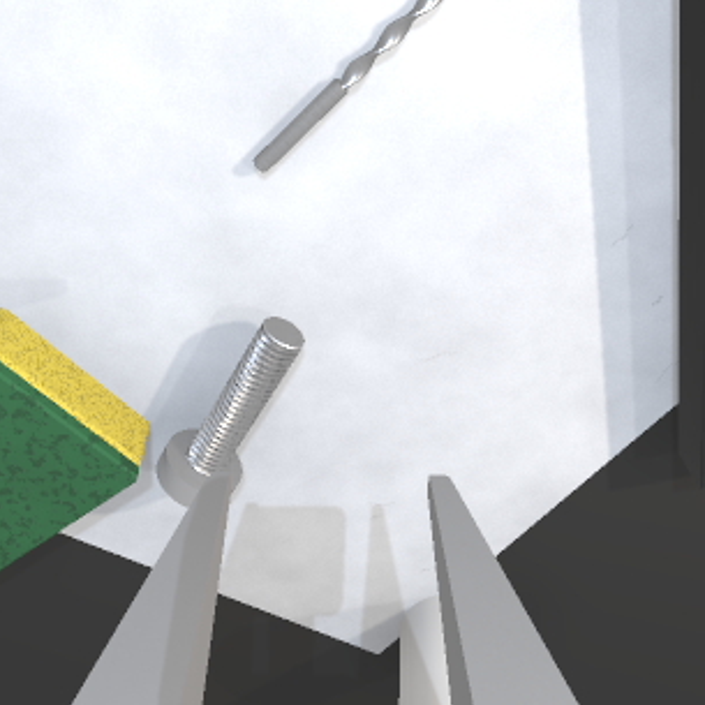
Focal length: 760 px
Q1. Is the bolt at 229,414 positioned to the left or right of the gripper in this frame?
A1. For the bolt at 229,414, it's left.

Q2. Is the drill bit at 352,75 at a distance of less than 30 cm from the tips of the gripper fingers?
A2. yes

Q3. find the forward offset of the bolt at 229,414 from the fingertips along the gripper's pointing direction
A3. 0.090 m or so.

